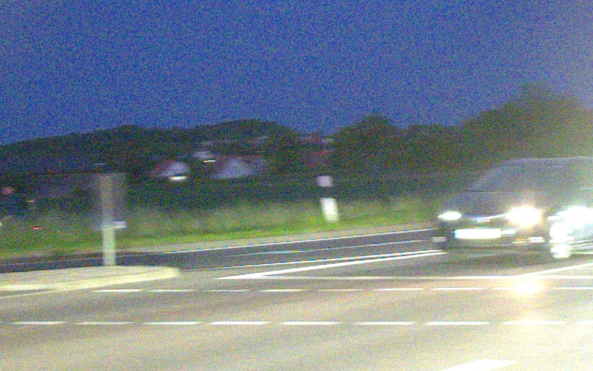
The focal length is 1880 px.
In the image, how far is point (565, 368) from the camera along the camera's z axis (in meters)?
13.5

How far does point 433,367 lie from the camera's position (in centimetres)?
1384

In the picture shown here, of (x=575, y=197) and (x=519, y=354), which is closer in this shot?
(x=519, y=354)

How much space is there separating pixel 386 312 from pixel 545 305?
64.0 inches

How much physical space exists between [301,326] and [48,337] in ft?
7.65

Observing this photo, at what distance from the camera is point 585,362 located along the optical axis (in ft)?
45.4

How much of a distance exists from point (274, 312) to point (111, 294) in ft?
11.1

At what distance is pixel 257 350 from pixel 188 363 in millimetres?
964

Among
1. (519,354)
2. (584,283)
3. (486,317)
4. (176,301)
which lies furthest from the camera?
(584,283)

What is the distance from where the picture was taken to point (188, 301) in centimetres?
2066

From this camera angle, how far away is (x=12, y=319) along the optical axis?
61.1 ft

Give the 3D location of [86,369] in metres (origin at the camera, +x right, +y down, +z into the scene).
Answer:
(-1.60, 1.39, 14.36)

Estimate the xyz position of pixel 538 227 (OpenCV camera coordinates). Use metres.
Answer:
(3.32, 0.57, 25.70)

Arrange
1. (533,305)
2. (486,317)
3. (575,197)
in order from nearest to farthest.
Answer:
(486,317)
(533,305)
(575,197)

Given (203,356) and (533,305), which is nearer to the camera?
(203,356)

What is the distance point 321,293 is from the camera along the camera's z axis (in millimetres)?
21192

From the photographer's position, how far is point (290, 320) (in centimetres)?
1799

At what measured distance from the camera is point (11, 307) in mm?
20219

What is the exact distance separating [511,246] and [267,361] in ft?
38.2

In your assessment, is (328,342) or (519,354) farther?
(328,342)

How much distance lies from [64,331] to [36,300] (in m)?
3.51

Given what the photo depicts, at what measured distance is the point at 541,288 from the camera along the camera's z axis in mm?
21078

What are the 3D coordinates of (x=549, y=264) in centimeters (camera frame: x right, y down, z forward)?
(350, 108, 2594)
